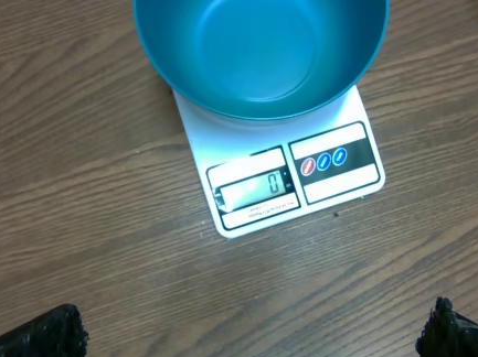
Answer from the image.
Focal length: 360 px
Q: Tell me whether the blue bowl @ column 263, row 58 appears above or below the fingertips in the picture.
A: above
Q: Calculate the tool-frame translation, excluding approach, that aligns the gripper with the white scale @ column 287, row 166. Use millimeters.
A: 23 millimeters to the right and 37 millimeters down
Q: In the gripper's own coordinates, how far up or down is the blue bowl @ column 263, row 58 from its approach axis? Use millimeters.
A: 47 millimeters up
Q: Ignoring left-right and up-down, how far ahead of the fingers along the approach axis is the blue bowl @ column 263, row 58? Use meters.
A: 0.246 meters
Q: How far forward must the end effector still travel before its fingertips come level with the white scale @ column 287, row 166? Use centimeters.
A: 21.4 centimeters
